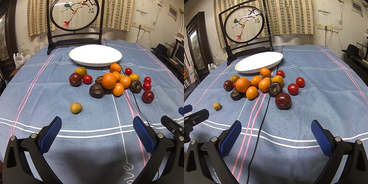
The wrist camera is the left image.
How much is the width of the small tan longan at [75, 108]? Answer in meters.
0.029

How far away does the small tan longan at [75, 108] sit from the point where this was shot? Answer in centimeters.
19.5

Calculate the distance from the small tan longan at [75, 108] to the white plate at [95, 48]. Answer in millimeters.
409

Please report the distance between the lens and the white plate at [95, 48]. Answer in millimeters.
473

